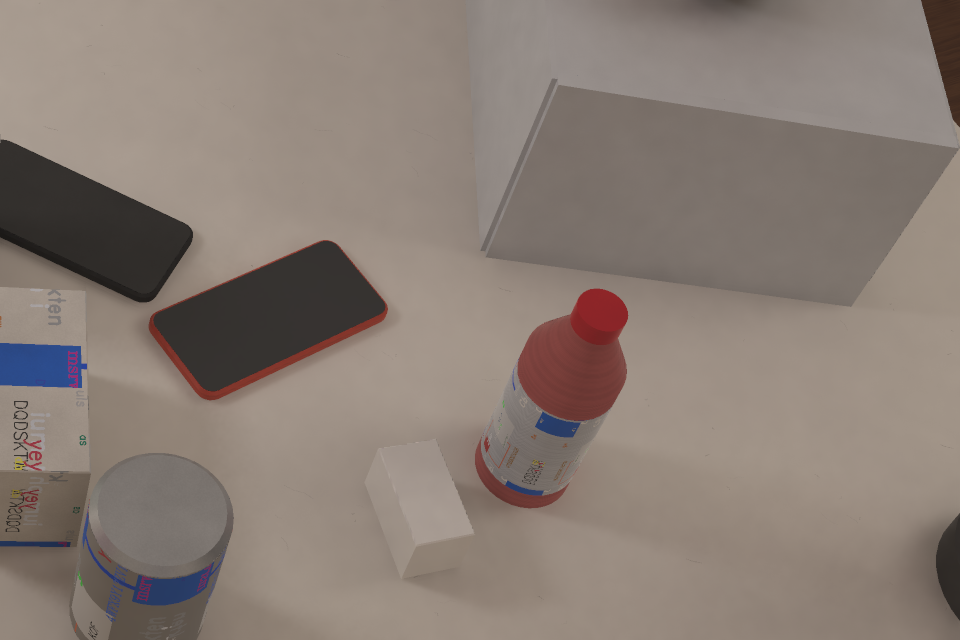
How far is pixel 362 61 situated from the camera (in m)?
1.368

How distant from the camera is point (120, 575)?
962mm

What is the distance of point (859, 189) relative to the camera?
1.248 m

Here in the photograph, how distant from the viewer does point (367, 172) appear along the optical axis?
1.304 metres

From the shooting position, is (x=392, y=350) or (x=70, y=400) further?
(x=392, y=350)

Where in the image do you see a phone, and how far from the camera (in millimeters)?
(267, 319), 1196 millimeters

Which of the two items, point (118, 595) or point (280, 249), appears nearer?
point (118, 595)

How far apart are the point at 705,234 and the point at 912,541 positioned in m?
0.242

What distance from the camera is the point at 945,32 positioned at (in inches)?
119.69

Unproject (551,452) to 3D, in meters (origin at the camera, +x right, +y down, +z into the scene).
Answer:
(0.042, 0.078, 1.123)

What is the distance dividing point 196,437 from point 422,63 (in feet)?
1.232

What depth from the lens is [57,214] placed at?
1202mm

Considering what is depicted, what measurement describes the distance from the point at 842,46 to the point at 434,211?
292 millimetres

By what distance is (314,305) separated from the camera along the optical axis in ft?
3.976

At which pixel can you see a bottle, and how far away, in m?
(554, 403), 1.088 m

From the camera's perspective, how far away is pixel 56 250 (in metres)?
1.185

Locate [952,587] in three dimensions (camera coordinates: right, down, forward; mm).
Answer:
(297, 168, 1201)

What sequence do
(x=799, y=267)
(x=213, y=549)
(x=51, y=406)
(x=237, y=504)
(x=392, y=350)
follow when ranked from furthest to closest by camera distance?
1. (x=799, y=267)
2. (x=392, y=350)
3. (x=237, y=504)
4. (x=51, y=406)
5. (x=213, y=549)

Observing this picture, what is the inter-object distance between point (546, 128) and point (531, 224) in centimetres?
9.2
